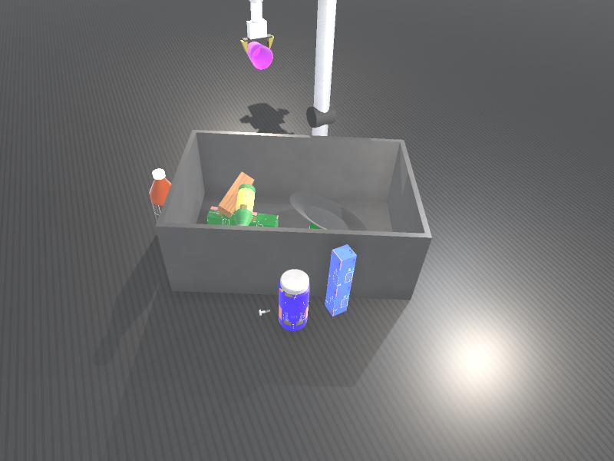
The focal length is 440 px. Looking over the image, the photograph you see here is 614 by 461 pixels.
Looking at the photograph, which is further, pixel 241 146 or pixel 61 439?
pixel 241 146

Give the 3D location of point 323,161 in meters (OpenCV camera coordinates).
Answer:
(0.049, -0.202, 1.279)

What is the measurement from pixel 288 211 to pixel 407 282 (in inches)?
17.29

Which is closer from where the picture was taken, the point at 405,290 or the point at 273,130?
the point at 405,290

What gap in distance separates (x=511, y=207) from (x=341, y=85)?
37.81 inches

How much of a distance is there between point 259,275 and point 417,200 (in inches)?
16.52

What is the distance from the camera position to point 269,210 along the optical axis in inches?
52.02

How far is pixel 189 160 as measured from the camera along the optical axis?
1.151m

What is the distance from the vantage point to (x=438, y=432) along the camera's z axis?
86.3 cm

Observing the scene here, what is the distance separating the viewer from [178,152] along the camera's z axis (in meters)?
1.525

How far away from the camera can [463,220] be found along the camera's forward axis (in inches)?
52.51

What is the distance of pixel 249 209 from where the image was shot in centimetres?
112.3

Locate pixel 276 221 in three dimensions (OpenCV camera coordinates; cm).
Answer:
(-8.6, -2.5, 123.1)

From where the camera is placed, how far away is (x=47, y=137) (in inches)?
61.08

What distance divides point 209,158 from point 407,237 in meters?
0.643

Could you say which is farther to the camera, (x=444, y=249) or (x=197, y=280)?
(x=444, y=249)

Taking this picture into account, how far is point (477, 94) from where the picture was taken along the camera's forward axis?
1.981 metres
